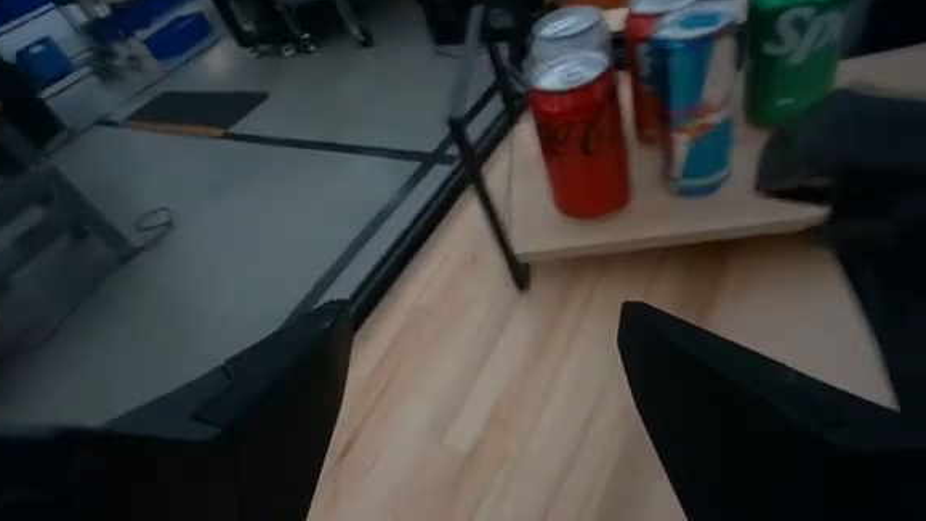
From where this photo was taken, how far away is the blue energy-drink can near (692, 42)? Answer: approx. 33.3 cm
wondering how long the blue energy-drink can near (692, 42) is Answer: approx. 13.8 cm
